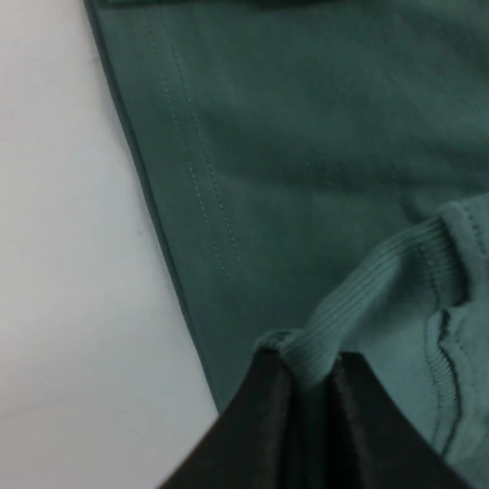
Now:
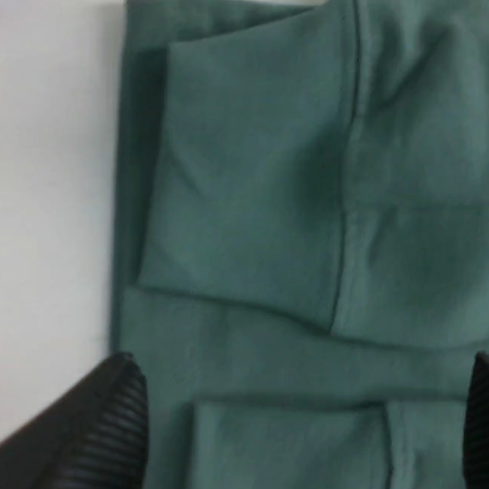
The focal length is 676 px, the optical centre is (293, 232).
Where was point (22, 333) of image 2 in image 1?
[31, 77]
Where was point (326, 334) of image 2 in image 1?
[279, 0]
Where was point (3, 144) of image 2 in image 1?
out of view
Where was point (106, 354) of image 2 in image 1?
[103, 74]
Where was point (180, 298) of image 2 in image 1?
[148, 7]
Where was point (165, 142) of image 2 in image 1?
out of view
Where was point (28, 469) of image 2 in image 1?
on the gripper
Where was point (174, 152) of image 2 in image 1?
out of view
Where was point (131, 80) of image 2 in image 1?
out of view
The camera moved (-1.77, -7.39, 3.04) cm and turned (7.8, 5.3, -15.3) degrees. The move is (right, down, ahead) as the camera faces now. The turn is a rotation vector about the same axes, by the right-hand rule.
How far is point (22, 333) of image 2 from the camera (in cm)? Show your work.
Same point in image 1: (31, 77)
Lens distortion: small
Without the rotation = (31, 77) rotated by (-7.8, -5.3, 15.3) degrees = (5, 95)
Parallax in y = 95 - 333 = -238 px
Pixels from centre = 95 - 232 = -137 px
Depth = (focal length * move down - pixels from centre * move ahead) / parallax = (676 * (-7.39) - (-137) * 3.04) / (-238) = (-4995.64 - (-416.48)) / (-238) = -4579.16 / (-238) = 19.2 cm
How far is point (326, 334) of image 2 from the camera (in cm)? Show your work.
Same point in image 1: (279, 0)
Lens distortion: small
Without the rotation = (279, 0) rotated by (-7.8, -5.3, 15.3) degrees = (266, 94)
Parallax in y = 94 - 334 = -240 px
Pixels from centre = 94 - 232 = -138 px
Depth = (focal length * move down - pixels from centre * move ahead) / parallax = (676 * (-7.39) - (-138) * 3.04) / (-240) = (-4995.64 - (-419.52)) / (-240) = -4576.12 / (-240) = 19.1 cm
